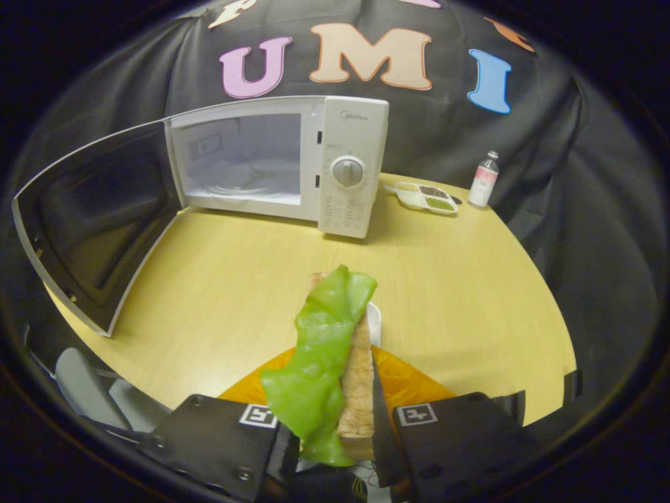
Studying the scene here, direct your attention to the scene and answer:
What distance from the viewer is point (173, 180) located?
1.164 ft

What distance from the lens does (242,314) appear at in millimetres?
252

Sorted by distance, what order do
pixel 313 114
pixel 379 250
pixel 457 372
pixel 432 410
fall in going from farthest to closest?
pixel 379 250 > pixel 313 114 > pixel 457 372 > pixel 432 410

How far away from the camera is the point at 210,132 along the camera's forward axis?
0.313 m

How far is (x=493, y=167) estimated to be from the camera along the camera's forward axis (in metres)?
0.444

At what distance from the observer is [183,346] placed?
20.1 centimetres

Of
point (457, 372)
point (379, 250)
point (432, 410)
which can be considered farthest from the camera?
point (379, 250)

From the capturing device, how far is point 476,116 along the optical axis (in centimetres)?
45.0

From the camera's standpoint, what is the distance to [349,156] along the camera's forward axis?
10.61 inches

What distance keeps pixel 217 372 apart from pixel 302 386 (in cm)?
18.8

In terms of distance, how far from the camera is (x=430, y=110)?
1.581ft

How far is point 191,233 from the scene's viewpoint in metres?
0.366

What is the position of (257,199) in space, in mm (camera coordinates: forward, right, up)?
(386, -142, 110)

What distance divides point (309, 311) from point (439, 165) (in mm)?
705

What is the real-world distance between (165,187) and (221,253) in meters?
0.224

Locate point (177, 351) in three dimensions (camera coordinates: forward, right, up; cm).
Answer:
(19.4, -19.1, -13.5)

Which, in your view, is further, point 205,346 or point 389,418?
point 205,346

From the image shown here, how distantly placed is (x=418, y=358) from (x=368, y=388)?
0.581 ft

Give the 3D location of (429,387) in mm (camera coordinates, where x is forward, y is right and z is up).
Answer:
(81, 46, -74)

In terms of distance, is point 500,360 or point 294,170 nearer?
point 500,360

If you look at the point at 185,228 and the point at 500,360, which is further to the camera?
the point at 185,228

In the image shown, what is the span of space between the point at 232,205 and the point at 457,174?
0.668 metres

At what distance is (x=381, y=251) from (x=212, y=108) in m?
0.397
